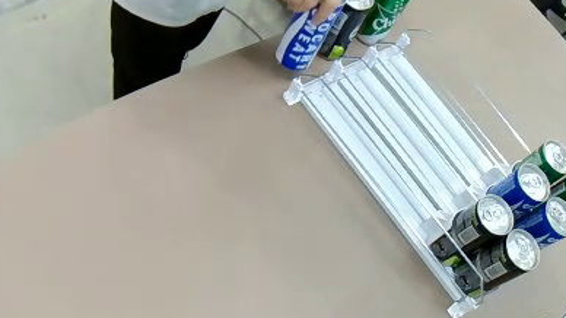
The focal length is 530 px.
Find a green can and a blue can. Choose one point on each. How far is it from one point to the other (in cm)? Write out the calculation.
Green can: pixel (550, 156), depth ≈ 66.4 cm
Blue can: pixel (524, 188), depth ≈ 62.2 cm
Difference in the image plane ≈ 6.8 cm
Depth difference = 66.4 - 62.2 = 4.2 cm
Total distance = √(difference in the image plane² + depth difference²) = √(6.8² + 4.2²) = 8.0 cm
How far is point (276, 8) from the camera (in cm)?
199.0
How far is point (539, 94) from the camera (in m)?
0.949
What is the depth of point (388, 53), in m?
0.807
